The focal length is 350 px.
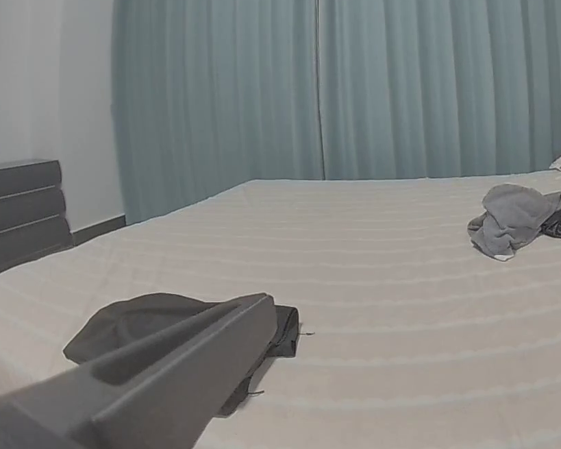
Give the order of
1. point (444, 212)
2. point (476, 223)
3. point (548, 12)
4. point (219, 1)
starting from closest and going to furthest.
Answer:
1. point (476, 223)
2. point (444, 212)
3. point (548, 12)
4. point (219, 1)

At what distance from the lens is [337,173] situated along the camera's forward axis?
6.597ft

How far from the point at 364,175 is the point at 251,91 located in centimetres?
83.5

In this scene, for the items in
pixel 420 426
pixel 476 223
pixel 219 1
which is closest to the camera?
pixel 420 426

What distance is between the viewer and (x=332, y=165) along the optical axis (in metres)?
2.009

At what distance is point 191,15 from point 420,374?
240.3 centimetres

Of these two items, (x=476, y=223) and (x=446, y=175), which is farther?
(x=446, y=175)

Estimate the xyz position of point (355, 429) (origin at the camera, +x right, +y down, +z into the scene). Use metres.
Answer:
(0.063, 0.221, 0.372)

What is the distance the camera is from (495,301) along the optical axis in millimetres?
522

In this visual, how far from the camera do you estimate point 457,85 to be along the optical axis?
1596 mm

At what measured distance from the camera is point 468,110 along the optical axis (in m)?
1.615

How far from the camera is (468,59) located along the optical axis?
1.527 metres

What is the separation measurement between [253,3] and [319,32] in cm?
47.7

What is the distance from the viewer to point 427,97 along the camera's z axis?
66.29 inches

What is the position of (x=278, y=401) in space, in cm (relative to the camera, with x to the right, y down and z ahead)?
(-1.3, 21.0, 43.9)

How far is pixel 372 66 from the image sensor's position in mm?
1754

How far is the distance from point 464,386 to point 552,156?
176.0 centimetres

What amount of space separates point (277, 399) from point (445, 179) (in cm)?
131.2

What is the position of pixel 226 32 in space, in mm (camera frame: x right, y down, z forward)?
(-398, -1123, 2059)

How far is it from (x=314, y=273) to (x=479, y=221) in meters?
0.433

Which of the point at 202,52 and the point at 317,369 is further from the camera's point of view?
the point at 202,52

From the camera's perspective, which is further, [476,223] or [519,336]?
[476,223]

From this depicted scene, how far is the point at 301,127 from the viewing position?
6.619 ft
